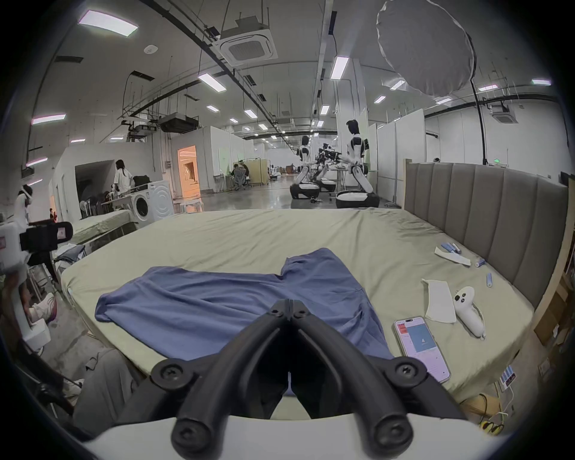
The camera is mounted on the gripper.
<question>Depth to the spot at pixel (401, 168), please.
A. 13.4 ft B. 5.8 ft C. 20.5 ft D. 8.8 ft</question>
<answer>D</answer>
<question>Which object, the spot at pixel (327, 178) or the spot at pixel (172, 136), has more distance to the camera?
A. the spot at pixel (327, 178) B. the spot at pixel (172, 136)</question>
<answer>B</answer>
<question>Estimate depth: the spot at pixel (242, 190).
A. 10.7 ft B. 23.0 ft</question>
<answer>B</answer>
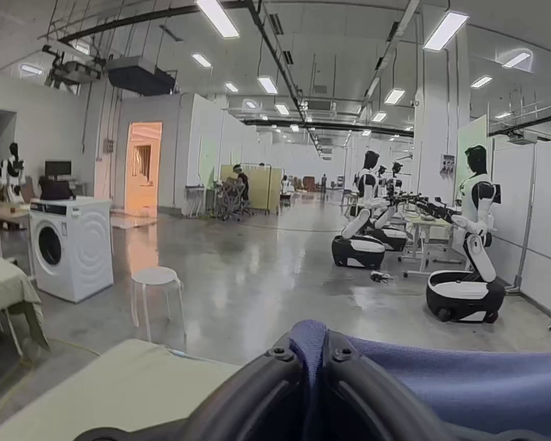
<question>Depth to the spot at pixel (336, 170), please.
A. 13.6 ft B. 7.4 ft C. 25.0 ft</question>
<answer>C</answer>
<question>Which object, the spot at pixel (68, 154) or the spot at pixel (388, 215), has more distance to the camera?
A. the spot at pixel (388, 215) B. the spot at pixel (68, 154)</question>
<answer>B</answer>
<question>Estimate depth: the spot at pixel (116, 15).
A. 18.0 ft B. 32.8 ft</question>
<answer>A</answer>
